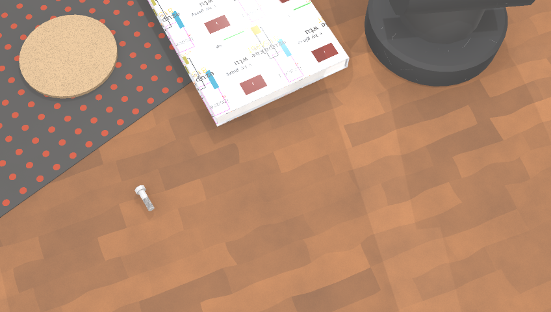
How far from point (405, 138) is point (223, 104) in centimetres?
17.8

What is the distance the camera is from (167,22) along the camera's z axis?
26.07 inches

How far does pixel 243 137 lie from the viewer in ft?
2.068

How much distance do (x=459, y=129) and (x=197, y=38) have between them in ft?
0.893

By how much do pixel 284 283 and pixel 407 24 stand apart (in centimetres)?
27.7

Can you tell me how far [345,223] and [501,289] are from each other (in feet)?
0.479

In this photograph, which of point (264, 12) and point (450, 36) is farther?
point (264, 12)

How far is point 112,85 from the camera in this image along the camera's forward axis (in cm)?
65.1

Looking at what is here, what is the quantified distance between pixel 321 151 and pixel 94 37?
10.28 inches

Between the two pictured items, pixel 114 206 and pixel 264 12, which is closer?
pixel 114 206

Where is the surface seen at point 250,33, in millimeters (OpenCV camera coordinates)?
(-25, -123, 658)

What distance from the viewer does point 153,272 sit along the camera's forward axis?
57.4 centimetres

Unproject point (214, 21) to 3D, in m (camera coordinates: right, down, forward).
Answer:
(-0.062, -0.136, 0.664)

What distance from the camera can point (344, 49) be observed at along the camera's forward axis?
2.210 feet

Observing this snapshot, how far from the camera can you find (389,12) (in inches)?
25.63

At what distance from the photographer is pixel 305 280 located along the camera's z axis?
0.573 metres

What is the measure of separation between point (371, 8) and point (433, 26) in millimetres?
70

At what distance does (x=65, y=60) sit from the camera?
2.159ft

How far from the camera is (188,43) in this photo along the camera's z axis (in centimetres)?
65.2

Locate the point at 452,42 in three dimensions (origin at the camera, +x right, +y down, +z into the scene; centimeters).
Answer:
(17.2, -11.0, 63.6)
